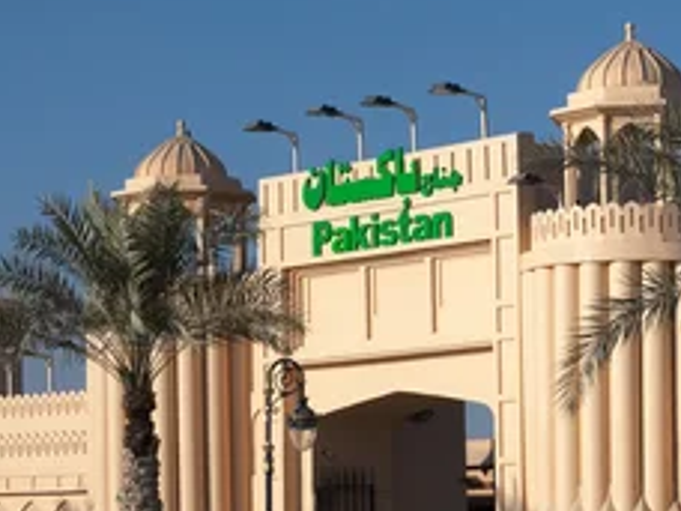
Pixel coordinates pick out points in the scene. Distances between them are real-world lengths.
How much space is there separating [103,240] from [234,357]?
1202 centimetres

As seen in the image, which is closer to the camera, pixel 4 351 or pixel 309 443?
pixel 4 351

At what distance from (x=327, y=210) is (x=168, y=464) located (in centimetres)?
491

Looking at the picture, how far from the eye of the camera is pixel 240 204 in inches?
1669

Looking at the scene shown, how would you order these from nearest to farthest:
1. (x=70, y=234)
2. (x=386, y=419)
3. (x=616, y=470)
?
(x=70, y=234) < (x=616, y=470) < (x=386, y=419)

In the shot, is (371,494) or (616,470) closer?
(616,470)

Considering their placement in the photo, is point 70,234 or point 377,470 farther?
point 377,470

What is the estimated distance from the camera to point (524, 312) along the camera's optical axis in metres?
36.0

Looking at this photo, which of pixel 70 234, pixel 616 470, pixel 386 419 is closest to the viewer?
pixel 70 234

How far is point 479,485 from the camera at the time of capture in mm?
51395

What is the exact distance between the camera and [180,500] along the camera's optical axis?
40.5 metres

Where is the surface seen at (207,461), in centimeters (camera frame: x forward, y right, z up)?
(4054, -211, -328)

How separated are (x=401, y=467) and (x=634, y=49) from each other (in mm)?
8851

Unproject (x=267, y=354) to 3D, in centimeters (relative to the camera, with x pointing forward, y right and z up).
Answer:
(4015, -115, -155)

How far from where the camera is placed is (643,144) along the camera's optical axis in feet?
72.2

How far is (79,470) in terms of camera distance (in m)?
43.6

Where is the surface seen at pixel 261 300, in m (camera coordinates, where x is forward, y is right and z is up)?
(30.90, -0.95, -0.54)

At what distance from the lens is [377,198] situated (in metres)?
38.5

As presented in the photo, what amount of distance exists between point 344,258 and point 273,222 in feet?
5.60

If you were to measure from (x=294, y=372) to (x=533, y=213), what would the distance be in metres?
4.25

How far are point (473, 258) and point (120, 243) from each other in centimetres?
937

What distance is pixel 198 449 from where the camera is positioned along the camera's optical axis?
133 feet

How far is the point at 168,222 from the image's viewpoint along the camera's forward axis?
2946 centimetres
